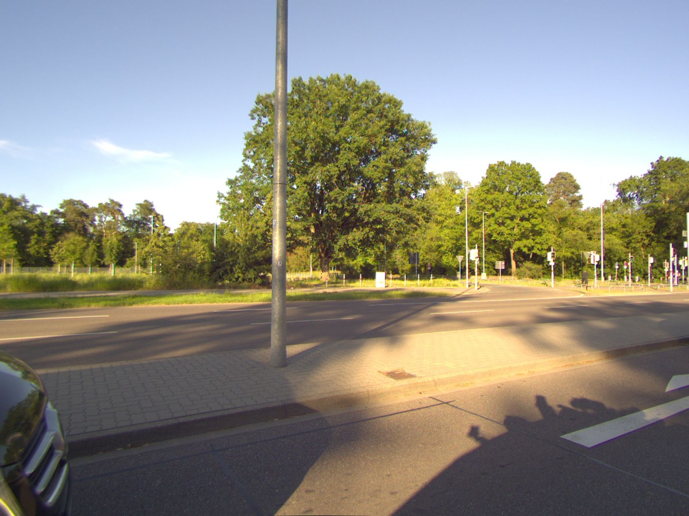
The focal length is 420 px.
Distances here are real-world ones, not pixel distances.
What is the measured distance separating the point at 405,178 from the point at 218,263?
1863 centimetres

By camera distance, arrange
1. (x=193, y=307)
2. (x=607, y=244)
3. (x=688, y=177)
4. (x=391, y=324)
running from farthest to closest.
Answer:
1. (x=607, y=244)
2. (x=688, y=177)
3. (x=193, y=307)
4. (x=391, y=324)

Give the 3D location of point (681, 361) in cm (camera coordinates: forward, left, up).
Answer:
(694, -528, -157)

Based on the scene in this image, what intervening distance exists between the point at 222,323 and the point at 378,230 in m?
41.3

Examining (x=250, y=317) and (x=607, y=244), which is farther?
(x=607, y=244)

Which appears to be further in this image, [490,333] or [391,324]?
[391,324]

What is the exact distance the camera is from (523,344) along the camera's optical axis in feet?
23.9

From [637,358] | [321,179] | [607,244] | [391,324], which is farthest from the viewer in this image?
[607,244]

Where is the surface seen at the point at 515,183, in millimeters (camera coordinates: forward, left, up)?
(78276, -30593, 12931)

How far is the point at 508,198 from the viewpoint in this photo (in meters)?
76.3

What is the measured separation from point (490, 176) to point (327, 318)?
2959 inches

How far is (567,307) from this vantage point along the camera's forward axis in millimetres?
15365

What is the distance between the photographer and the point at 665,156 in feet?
268

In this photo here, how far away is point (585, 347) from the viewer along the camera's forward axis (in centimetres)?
729

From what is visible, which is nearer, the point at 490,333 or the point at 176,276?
the point at 490,333

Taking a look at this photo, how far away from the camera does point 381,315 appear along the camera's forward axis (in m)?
11.5

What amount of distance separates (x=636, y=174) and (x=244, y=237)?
269ft

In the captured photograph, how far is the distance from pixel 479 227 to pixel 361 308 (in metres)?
70.0

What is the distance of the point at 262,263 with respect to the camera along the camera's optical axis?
26458 millimetres

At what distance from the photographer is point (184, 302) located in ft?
51.5

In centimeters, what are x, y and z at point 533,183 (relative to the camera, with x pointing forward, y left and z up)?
(7817, -3377, 1278)

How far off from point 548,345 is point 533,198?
3170 inches

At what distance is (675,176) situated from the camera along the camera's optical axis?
227 feet
